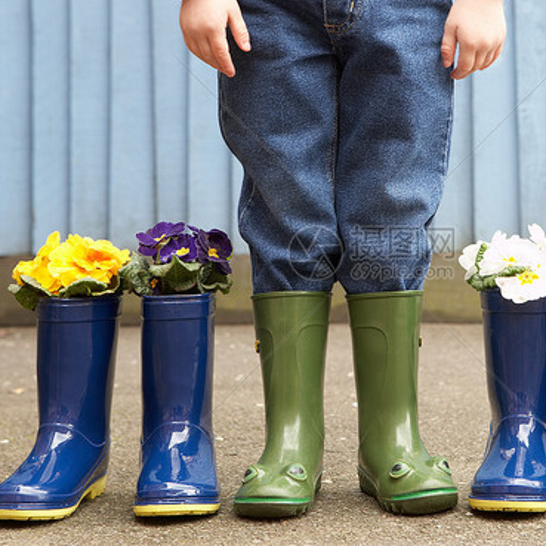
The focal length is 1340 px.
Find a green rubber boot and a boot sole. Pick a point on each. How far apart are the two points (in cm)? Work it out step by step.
Green rubber boot: pixel (289, 404), depth ≈ 126.0 cm
Boot sole: pixel (46, 512), depth ≈ 120.5 cm
Gap in the image plane ≈ 23.4 cm
Depth gap = 126.0 - 120.5 = 5.5 cm
Total distance = √(gap in the image plane² + depth gap²) = √(23.4² + 5.5²) = 24.0 cm
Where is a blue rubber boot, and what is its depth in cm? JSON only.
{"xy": [65, 412], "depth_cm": 126.7}
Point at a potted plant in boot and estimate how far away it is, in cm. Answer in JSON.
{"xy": [178, 364], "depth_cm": 125.6}
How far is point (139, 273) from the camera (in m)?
1.294
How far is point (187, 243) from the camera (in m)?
1.299
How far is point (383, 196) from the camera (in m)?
1.247
